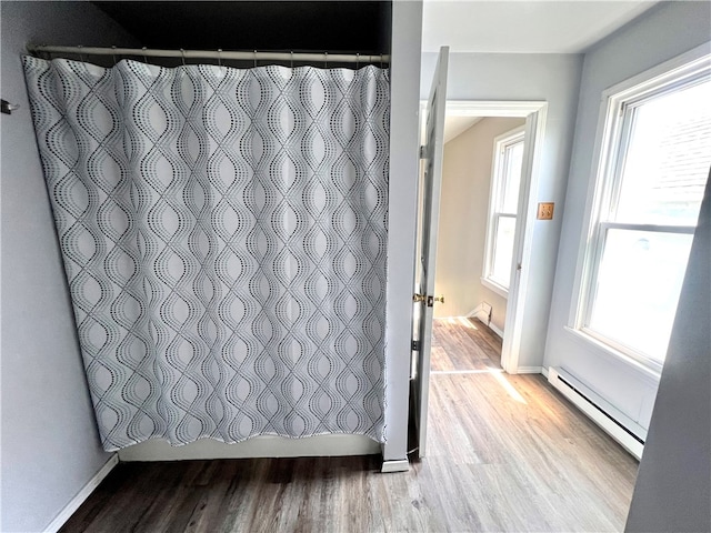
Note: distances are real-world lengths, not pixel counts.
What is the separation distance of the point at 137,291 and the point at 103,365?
0.41m

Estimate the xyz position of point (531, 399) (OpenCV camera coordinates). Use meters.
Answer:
(1.28, 0.96, 1.99)

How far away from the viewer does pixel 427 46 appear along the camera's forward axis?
1843mm

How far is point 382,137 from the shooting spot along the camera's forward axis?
1147mm

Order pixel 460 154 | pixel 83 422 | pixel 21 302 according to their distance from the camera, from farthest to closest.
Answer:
pixel 460 154 → pixel 83 422 → pixel 21 302

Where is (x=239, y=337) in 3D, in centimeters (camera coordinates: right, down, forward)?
(-54, 33, 127)

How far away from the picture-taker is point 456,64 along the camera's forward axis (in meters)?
1.90

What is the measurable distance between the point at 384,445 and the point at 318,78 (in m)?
1.74

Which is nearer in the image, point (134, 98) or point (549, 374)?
point (134, 98)

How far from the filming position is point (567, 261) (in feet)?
6.68

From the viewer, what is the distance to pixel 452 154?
4039 mm

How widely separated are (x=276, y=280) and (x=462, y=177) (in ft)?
11.3

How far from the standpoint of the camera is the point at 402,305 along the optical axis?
4.23ft

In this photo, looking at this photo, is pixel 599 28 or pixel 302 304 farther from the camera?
pixel 599 28

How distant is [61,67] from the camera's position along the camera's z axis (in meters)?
1.02

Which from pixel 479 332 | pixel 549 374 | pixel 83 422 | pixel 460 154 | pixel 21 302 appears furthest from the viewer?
pixel 460 154

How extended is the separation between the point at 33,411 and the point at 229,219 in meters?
1.06

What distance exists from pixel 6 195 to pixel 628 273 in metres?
3.03

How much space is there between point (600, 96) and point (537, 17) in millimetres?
668

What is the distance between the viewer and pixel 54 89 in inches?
41.4

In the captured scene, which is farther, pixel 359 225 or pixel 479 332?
pixel 479 332

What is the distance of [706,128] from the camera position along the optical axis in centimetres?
133

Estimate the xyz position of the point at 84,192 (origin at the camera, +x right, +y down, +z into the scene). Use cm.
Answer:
(-112, -30, 113)
